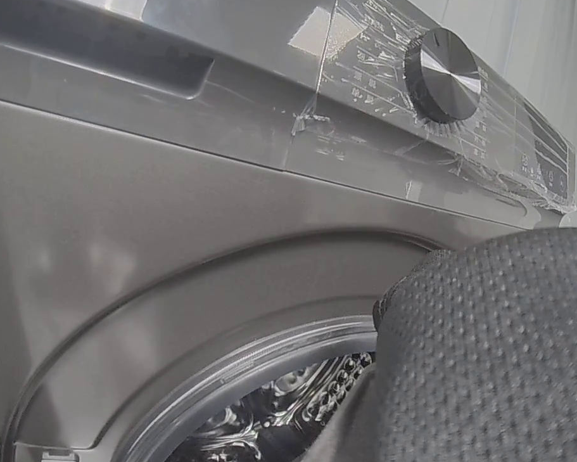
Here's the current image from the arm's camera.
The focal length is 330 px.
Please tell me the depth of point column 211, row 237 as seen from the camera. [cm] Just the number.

15.8

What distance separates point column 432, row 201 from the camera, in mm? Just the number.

203

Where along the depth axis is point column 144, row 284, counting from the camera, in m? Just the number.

0.153

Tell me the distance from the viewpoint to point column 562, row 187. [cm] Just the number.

28.1

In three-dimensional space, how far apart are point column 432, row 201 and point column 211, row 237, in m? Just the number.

0.139

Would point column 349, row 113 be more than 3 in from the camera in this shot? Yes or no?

Yes.

